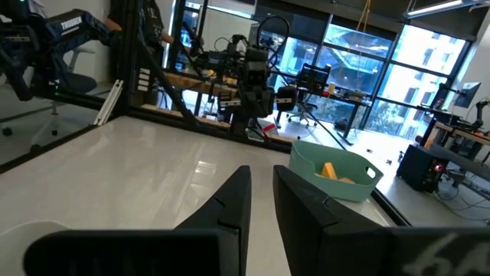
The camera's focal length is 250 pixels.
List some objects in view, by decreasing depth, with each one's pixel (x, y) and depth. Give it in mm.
- standing desk: [344, 135]; 4421 mm
- computer monitor: [313, 78]; 3987 mm
- computer monitor: [468, 90]; 3404 mm
- black computer tower: [421, 169]; 3037 mm
- office chair: [53, 124]; 2310 mm
- orange block: [328, 171]; 587 mm
- green plastic basket: [306, 159]; 533 mm

